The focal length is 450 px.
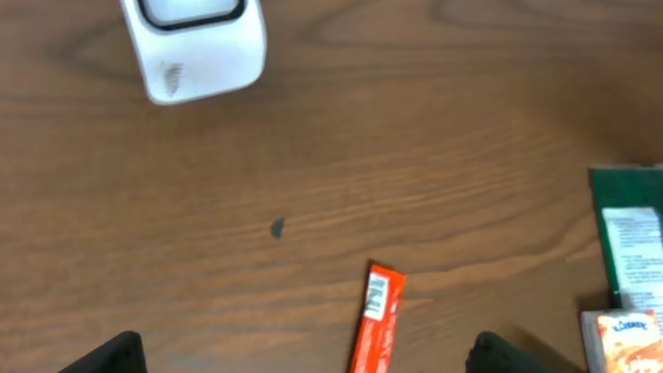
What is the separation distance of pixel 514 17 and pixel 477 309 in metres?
0.30

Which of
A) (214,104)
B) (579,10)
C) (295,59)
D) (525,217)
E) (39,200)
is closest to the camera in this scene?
(39,200)

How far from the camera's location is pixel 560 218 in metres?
0.42

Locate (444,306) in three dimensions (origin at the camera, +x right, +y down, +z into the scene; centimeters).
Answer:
(9.1, 9.9, 36.9)

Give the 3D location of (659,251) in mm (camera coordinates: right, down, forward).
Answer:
(304, 61, 428)

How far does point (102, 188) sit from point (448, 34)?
0.34m

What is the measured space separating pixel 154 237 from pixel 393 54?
26.2cm

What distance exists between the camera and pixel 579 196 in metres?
0.43

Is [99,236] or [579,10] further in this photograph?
[579,10]

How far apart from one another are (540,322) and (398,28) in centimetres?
29.2

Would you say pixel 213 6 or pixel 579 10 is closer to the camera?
pixel 213 6

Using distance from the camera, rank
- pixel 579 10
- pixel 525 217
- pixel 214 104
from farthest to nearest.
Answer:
pixel 579 10, pixel 525 217, pixel 214 104

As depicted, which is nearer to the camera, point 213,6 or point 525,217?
point 213,6

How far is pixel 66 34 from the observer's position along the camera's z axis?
0.33m

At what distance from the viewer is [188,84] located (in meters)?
0.33

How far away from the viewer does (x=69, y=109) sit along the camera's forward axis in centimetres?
32.0

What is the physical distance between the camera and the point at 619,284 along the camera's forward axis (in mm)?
414

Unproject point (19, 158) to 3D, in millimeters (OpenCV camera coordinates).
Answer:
(-222, -20, 302)

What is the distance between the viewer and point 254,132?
35.8 cm

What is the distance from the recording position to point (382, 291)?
0.35 m

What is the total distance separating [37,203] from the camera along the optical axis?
0.30 m

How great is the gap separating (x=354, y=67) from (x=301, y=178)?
4.55 inches

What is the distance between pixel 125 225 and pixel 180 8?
0.509ft
